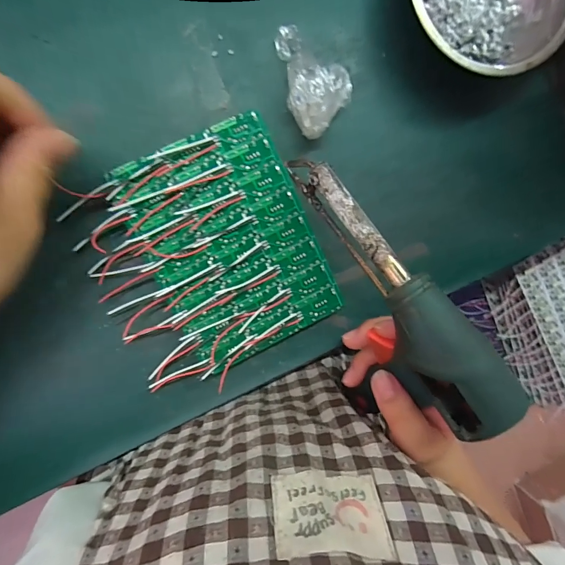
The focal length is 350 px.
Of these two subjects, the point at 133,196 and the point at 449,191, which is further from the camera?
the point at 449,191

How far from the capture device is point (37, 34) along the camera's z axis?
22.0 cm

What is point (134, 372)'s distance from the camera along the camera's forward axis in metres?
0.25

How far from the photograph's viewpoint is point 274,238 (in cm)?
24.6

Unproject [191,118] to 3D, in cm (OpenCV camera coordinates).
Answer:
(-6.3, -11.3, 23.9)

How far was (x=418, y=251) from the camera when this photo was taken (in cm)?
28.6

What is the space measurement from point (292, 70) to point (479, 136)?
0.17 m

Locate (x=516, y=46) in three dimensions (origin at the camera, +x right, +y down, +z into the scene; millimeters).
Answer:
(177, -179, 263)

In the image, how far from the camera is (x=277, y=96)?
0.817 ft

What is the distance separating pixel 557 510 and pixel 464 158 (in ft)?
5.04

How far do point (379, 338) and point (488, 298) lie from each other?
1.729ft

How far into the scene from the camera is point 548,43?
0.805ft

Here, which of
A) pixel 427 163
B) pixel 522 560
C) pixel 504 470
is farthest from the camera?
pixel 504 470

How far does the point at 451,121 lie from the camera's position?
0.28 m

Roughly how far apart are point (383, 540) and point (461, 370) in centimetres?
9.2

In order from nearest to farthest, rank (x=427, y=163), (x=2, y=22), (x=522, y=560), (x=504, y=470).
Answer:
(x=522, y=560) < (x=2, y=22) < (x=427, y=163) < (x=504, y=470)

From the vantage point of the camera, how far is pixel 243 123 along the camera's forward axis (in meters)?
0.23

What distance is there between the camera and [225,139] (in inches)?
9.15

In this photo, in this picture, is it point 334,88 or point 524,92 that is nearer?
point 334,88

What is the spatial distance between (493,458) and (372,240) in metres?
2.14

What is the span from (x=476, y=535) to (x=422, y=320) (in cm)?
11.9

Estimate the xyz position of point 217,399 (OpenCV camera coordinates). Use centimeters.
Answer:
(-5.0, 8.9, 26.4)

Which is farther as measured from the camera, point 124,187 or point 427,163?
point 427,163
